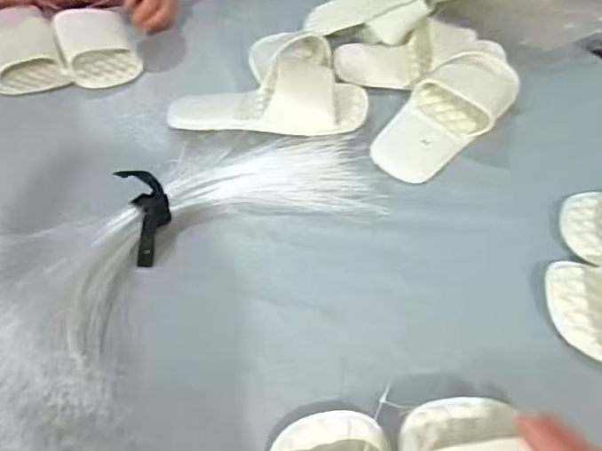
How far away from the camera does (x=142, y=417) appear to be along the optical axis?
1.377 ft

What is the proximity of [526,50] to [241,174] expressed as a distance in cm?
49.6

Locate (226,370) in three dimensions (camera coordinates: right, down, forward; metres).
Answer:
(-0.061, 0.120, 0.451)

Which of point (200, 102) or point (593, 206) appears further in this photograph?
point (200, 102)

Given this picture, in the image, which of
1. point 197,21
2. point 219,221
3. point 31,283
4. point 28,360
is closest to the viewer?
point 28,360

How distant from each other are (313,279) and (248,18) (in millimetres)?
495

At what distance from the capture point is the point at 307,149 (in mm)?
613

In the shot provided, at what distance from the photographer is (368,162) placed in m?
0.611

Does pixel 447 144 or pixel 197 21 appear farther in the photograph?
pixel 197 21

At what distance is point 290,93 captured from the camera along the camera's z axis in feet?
2.040

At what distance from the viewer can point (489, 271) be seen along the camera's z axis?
52.2 cm

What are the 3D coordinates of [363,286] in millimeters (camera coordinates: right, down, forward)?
(58, 56, 507)

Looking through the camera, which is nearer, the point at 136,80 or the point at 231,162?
the point at 231,162

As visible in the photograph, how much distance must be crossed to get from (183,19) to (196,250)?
18.67 inches

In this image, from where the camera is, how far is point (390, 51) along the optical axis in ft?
2.449

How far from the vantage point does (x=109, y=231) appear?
524mm

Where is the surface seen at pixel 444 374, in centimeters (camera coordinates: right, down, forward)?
(12.0, 12.4, 45.5)

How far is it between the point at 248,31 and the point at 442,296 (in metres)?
0.509

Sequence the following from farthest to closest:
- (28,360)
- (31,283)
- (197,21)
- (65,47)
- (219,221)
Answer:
(197,21) > (65,47) > (219,221) > (31,283) > (28,360)

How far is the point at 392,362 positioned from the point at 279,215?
18.7 centimetres

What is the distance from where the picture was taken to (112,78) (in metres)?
0.727

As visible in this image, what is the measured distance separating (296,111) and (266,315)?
0.253 meters

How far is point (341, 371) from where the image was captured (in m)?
0.455
